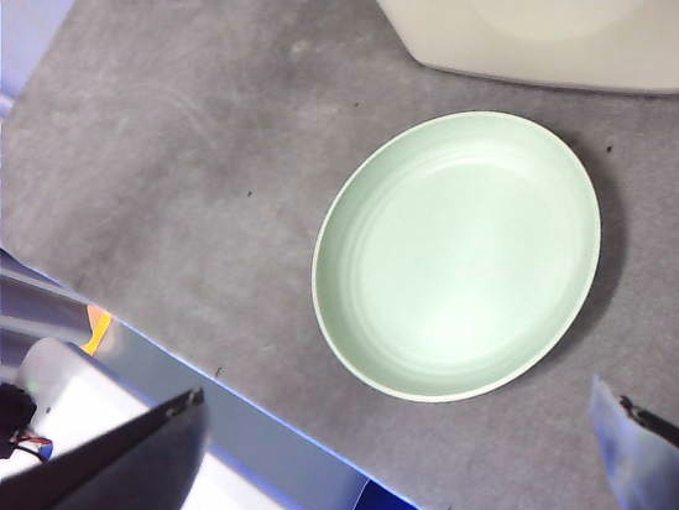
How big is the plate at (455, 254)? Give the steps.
Real size ≈ 19.9 cm
Edge pixels: (346, 367), (567, 146)
Size in the image = √((567 − 346)² + (367 − 146)²) = 313 px
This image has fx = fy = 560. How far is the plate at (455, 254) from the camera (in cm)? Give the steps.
Depth = focal length × real size ÷ size in the image = 560 × 19.9 ÷ 313 = 35.6 cm
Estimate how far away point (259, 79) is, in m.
0.54
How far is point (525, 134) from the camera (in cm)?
37.0
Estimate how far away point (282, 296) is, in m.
0.44
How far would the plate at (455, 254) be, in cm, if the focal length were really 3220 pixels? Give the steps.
Depth = focal length × real size ÷ size in the image = 3220 × 19.9 ÷ 313 = 204.7 cm
